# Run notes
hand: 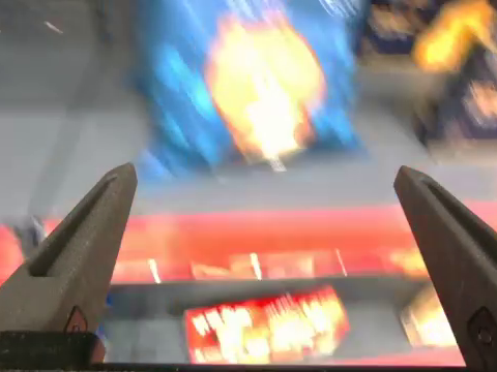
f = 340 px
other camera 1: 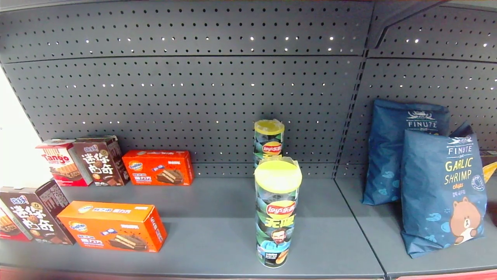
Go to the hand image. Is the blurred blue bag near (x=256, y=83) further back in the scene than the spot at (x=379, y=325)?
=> No.
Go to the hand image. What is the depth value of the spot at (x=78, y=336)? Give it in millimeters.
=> It's roughly 61 millimetres from the lens.
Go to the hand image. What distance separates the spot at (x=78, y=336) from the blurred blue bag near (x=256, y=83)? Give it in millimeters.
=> Roughly 205 millimetres.
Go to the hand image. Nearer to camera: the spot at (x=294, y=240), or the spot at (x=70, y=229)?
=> Looks like the spot at (x=70, y=229).
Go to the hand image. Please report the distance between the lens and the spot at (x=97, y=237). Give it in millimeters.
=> Roughly 87 millimetres.
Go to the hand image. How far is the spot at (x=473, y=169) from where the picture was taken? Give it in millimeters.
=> I'd estimate 315 millimetres.
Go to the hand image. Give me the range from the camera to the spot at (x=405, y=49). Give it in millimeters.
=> Its depth is about 447 millimetres.
